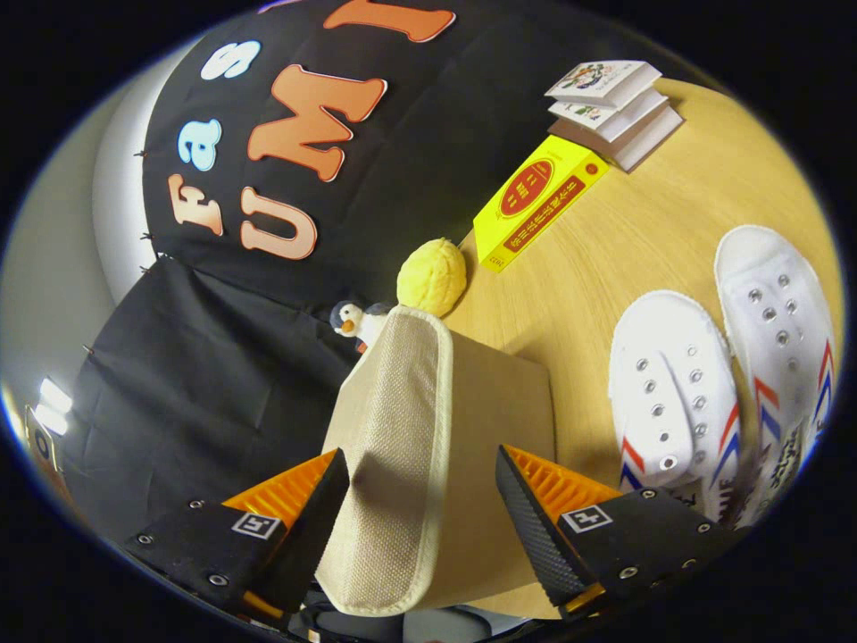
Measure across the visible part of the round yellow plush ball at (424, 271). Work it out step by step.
Real size ≈ 12.5 cm
Endpoints: (402, 264), (465, 285)
Apparent size = √((465 − 402)² + (285 − 264)²) = 66 px
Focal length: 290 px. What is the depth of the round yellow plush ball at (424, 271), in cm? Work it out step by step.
Distance from the camera = focal length × real size ÷ apparent size = 290 × 12.5 ÷ 66 = 54.9 cm
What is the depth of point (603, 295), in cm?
23.6
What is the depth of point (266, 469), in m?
0.888
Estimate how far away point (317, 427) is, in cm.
108.9
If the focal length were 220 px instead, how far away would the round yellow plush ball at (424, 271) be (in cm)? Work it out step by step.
Distance from the camera = focal length × real size ÷ apparent size = 220 × 12.5 ÷ 66 = 41.7 cm
